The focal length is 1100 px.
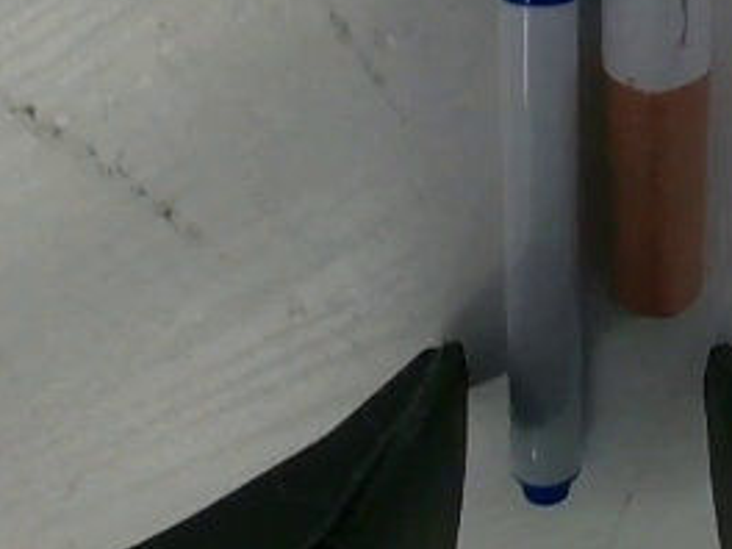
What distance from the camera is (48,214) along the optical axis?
0.155 metres

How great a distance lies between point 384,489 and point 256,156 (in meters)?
0.060

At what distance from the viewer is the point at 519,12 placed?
121 mm

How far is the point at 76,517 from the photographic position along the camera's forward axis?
0.589 ft

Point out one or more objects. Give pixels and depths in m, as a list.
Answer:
- thin blue-tipped pen (544,209): 0.133 m

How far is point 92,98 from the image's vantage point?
0.479 ft

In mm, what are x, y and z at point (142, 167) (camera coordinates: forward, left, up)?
(149, 28, 14)

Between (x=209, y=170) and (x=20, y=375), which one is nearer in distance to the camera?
(x=209, y=170)

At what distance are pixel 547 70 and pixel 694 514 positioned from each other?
73mm

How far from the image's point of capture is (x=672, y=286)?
13.2cm

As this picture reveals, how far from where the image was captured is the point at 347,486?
0.324 ft

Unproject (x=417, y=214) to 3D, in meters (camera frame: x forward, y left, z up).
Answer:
(0.144, -0.007, 0.008)

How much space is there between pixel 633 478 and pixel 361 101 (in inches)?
2.64

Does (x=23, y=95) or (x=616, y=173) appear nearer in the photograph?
(x=616, y=173)

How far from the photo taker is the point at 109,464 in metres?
0.173

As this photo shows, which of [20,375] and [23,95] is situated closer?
[23,95]

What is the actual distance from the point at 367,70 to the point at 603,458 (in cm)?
6.5

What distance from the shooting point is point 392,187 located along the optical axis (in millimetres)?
143
